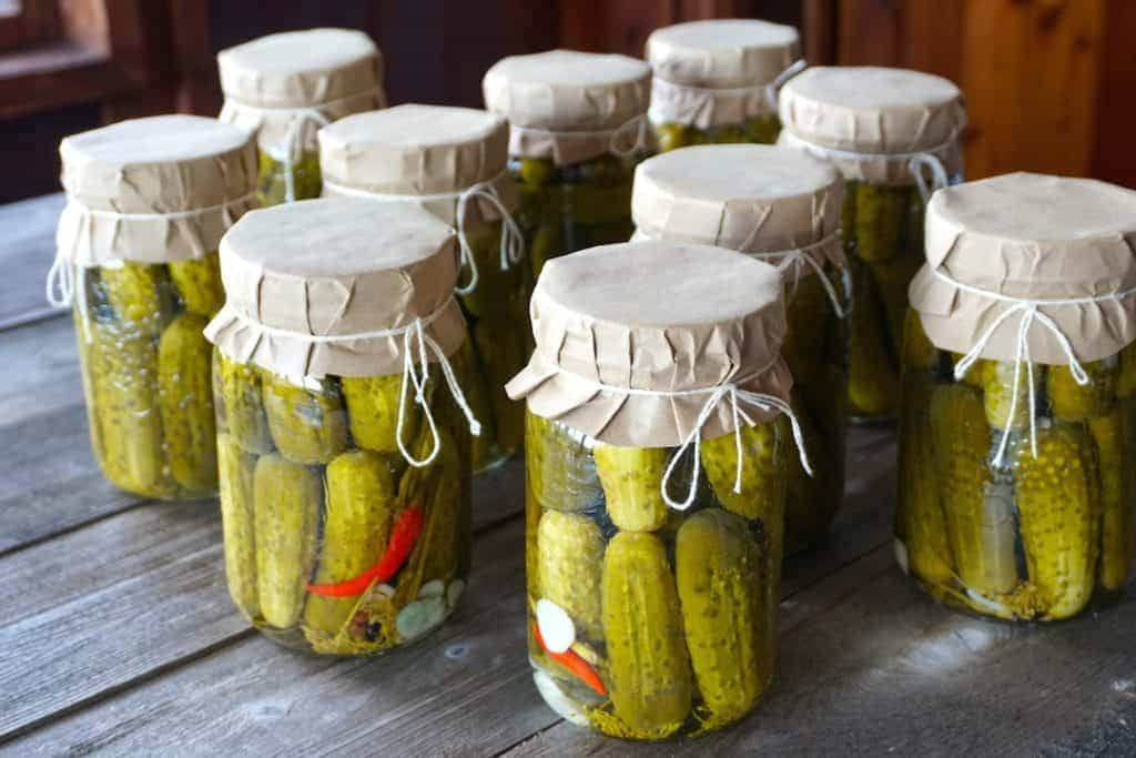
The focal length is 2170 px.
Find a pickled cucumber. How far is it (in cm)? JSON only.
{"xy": [722, 613], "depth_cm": 84.1}
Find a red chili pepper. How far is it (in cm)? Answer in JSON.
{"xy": [384, 563], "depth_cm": 89.9}
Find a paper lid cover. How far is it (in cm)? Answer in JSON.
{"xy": [651, 339], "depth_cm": 79.4}
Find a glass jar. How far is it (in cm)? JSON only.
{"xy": [653, 485], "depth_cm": 82.0}
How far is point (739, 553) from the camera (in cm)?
84.0
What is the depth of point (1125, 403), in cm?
90.2
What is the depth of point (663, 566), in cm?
83.0
